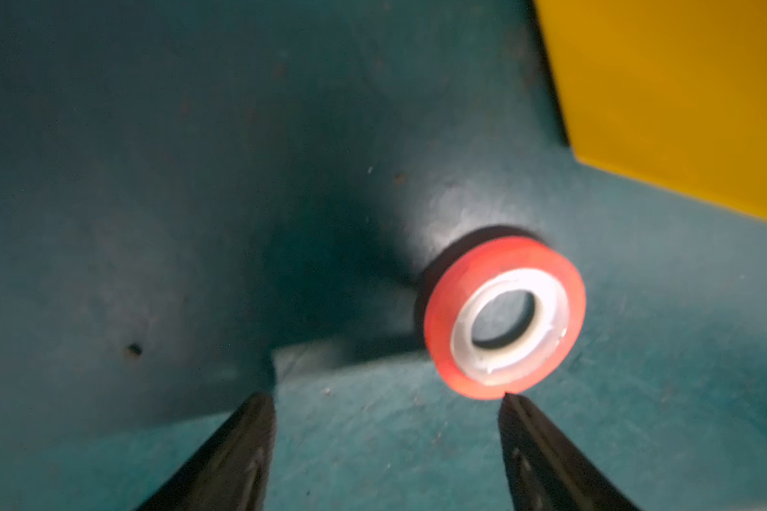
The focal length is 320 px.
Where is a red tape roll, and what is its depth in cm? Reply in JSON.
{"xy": [506, 260], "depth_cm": 8.9}
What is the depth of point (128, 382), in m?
0.086
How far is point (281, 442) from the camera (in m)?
0.104
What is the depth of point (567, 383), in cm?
12.0
